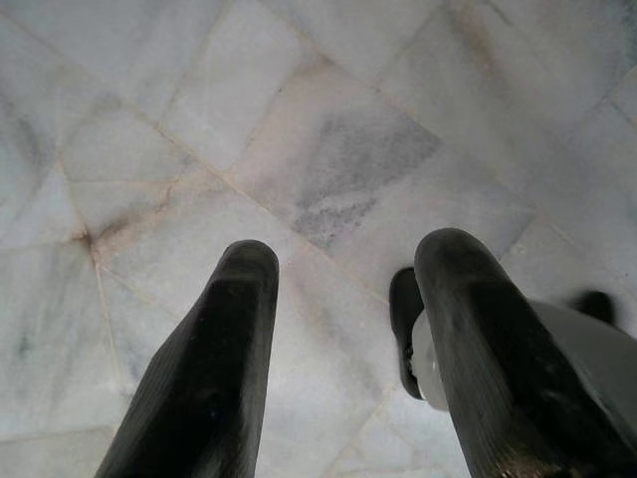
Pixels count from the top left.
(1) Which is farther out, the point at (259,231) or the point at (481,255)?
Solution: The point at (259,231).
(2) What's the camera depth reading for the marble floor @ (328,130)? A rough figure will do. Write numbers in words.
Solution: Sixty-two centimetres.
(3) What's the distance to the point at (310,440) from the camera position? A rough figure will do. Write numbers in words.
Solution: Sixty-two centimetres.
